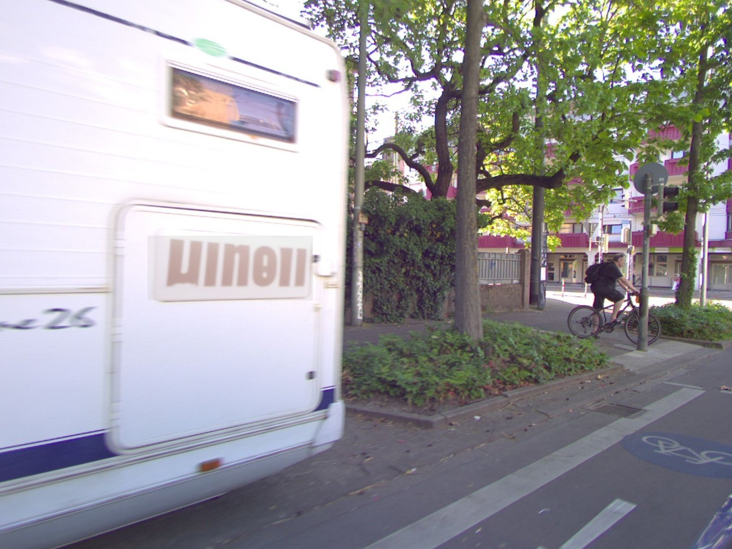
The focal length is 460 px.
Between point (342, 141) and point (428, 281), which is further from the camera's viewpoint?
point (428, 281)

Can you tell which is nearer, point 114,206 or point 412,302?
point 114,206

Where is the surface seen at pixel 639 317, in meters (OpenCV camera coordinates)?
(5.54, 0.84, 9.09)

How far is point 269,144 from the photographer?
250 cm

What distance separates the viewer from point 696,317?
410 inches

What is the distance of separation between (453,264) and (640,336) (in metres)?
4.51

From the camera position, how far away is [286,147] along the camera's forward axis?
2.55m

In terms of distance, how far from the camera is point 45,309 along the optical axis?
1908 mm

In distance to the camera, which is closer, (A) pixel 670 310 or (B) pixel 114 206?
(B) pixel 114 206

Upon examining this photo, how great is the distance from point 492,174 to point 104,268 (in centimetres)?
1395

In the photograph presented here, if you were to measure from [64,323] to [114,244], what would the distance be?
0.37 m

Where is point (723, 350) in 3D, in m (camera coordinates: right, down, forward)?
(6.99, 1.42, 8.73)

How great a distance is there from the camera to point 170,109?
7.13 feet

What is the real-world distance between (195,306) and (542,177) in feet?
44.7

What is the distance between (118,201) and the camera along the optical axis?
2.05 m

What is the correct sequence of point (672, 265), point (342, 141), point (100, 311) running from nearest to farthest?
point (100, 311), point (342, 141), point (672, 265)

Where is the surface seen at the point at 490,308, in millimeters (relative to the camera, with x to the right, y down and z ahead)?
(3644, 935, 13161)

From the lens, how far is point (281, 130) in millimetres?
2578

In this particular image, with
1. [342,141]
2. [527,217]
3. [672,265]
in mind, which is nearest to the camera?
[342,141]

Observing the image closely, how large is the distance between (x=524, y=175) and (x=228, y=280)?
13.3 meters

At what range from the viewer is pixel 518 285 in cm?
1409

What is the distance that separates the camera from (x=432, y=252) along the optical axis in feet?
35.3

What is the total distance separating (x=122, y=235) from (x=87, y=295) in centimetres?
29
